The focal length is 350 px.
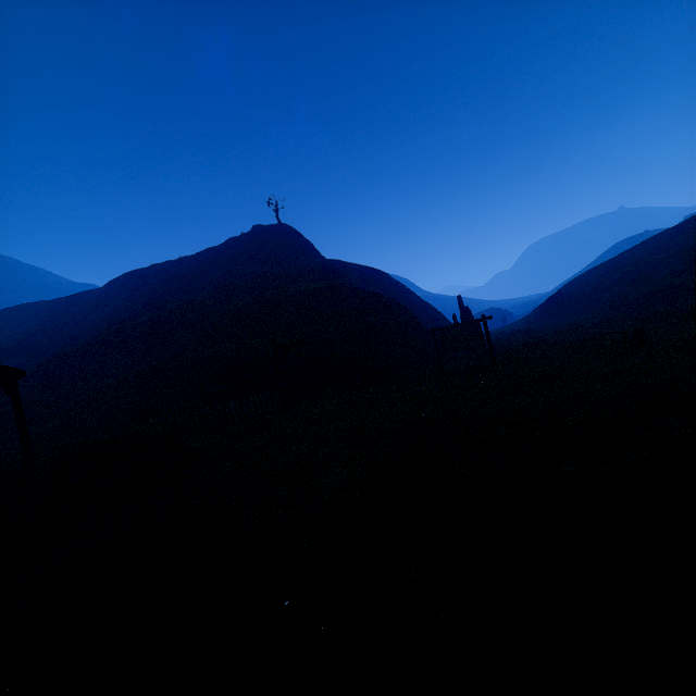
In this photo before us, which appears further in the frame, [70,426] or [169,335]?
[169,335]

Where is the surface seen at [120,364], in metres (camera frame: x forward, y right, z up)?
(25.95, -16.99, -1.26)

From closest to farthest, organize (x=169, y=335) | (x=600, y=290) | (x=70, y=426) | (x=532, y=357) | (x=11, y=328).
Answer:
(x=532, y=357)
(x=70, y=426)
(x=169, y=335)
(x=600, y=290)
(x=11, y=328)

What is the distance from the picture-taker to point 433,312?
41.9 meters

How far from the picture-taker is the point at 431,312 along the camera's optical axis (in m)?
41.3

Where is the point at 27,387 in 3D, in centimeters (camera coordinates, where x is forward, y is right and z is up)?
(2395, -2204, -273)

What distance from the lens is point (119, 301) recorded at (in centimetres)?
4591

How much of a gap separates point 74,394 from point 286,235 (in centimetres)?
2961

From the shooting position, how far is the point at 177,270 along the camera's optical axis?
1748 inches

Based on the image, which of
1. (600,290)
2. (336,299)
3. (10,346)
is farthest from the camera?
(10,346)

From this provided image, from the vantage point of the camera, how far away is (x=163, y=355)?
2464 centimetres

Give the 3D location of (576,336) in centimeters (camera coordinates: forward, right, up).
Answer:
(1962, 1291, 64)

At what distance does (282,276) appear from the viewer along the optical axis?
32.2m

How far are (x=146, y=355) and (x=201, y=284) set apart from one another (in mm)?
14824

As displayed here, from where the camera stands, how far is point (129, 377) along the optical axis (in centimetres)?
1981

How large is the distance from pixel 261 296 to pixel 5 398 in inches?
698

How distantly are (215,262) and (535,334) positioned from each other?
121 feet

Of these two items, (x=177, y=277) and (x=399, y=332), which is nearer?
(x=399, y=332)

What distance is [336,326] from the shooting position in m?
20.2

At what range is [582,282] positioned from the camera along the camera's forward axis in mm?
45031

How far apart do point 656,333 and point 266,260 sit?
3580 centimetres

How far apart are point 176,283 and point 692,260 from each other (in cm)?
4620

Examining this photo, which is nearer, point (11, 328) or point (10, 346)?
point (10, 346)
